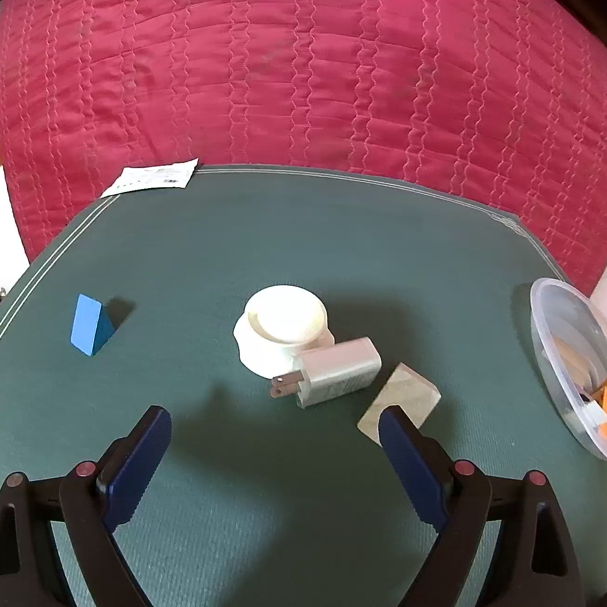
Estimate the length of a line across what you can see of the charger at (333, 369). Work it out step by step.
True span ≈ 6.0 cm
Edge pixels: (270, 390), (379, 355)
Span in the image = sqrt((379 - 270)^2 + (390 - 355)^2) = 114 px
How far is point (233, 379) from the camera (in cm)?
16.5
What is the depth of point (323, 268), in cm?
23.7
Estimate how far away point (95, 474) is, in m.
0.062
